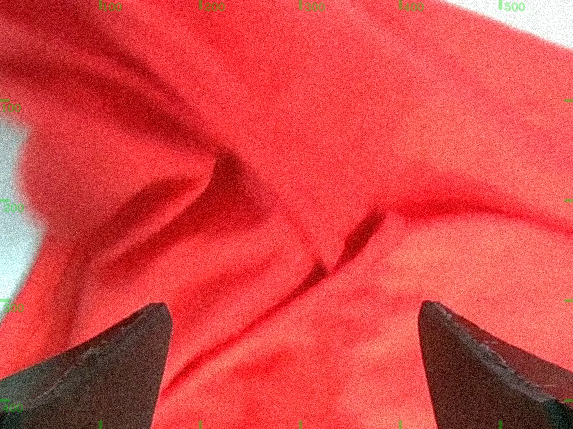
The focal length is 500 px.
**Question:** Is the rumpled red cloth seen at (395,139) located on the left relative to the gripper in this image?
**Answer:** No

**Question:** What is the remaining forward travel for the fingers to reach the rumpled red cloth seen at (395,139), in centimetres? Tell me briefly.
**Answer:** Roughly 6.4 centimetres.

